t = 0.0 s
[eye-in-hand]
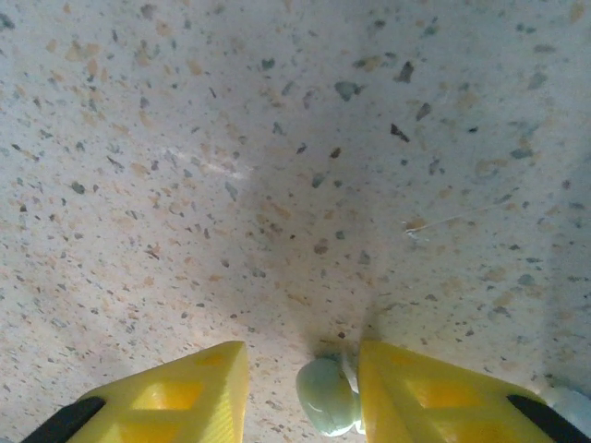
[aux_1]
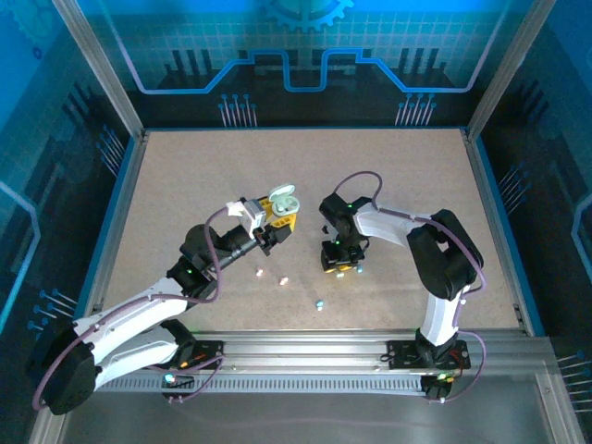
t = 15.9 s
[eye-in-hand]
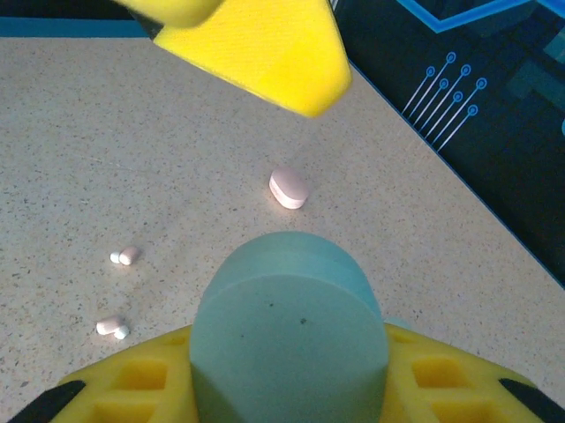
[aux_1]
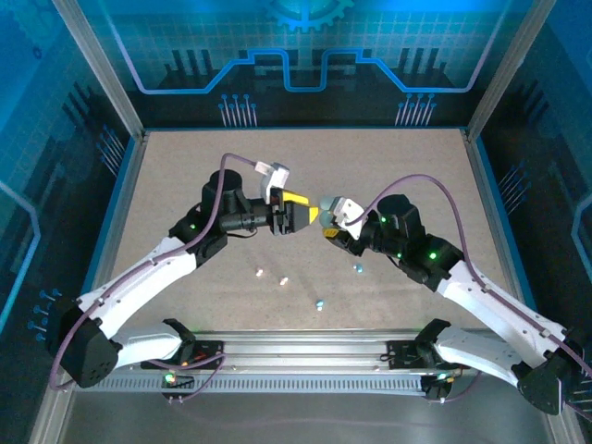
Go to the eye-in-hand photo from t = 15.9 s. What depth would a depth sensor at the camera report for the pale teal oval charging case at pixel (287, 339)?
About 6.4cm.
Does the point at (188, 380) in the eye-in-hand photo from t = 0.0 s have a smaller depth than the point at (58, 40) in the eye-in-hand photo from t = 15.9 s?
Yes.
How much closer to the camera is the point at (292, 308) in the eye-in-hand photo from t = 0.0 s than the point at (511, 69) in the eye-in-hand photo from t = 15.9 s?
42.6cm.
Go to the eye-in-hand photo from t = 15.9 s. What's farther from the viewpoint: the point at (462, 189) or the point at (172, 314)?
The point at (462, 189).
